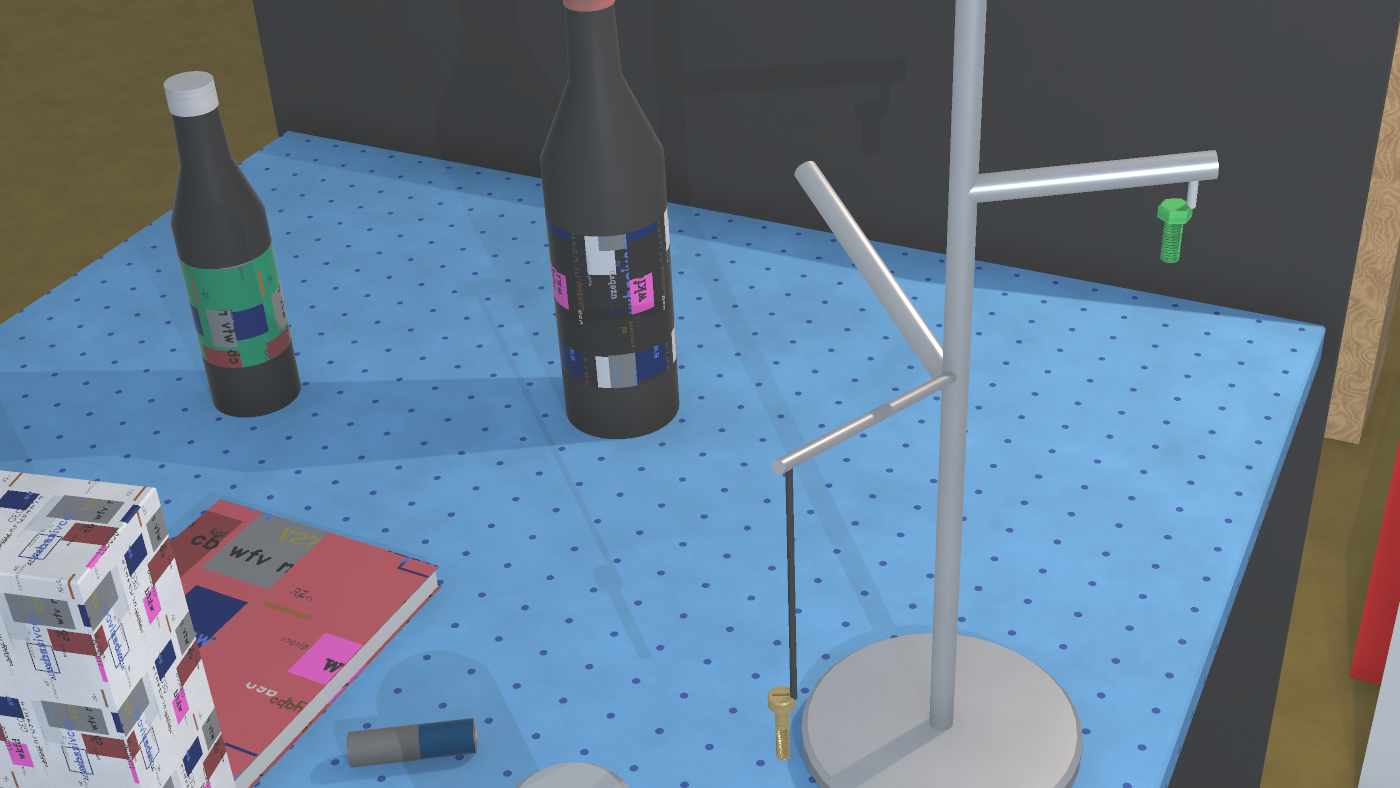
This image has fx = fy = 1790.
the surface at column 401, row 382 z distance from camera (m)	1.230
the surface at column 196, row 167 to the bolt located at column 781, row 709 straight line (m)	0.585
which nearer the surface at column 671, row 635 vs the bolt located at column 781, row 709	bolt located at column 781, row 709
